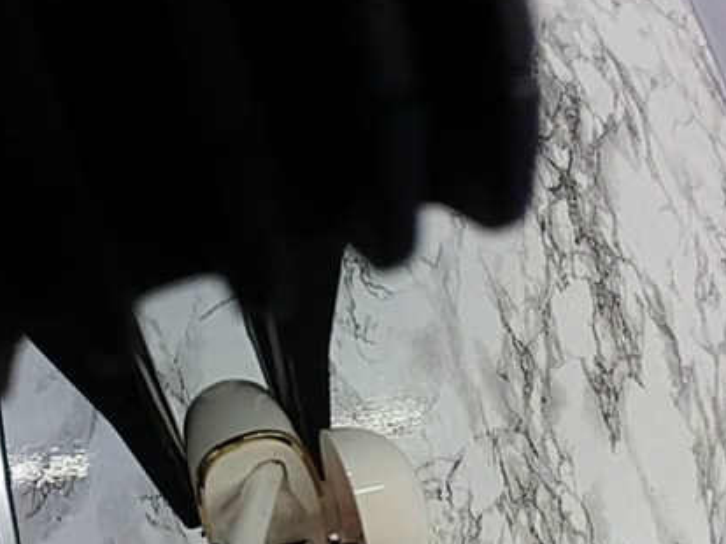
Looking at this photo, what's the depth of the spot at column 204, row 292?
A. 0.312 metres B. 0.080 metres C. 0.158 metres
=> A. 0.312 metres
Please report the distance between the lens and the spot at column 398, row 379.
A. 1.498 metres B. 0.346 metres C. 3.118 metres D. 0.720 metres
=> B. 0.346 metres
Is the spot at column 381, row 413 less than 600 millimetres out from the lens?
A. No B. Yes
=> B. Yes
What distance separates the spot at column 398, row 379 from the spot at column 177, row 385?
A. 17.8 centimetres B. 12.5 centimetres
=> B. 12.5 centimetres
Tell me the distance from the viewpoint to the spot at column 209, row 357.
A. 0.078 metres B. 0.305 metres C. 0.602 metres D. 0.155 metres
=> B. 0.305 metres
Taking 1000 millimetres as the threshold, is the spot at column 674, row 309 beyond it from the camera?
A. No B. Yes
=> A. No
